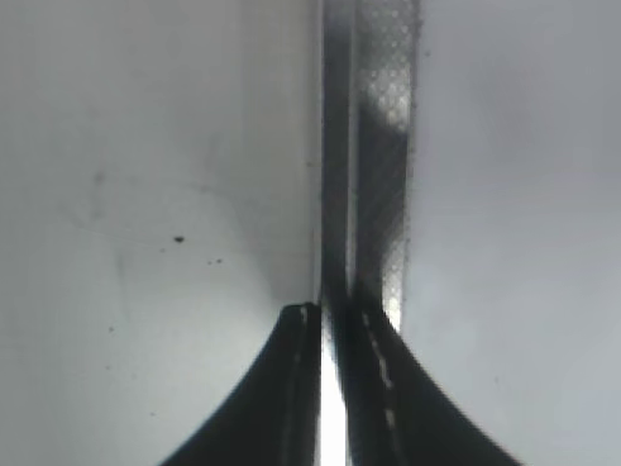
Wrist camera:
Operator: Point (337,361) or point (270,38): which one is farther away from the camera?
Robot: Point (337,361).
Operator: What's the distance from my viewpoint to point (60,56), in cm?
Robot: 10.6 centimetres.
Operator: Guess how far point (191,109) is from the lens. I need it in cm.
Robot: 11.1 centimetres.
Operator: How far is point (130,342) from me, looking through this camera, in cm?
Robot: 12.9 centimetres.
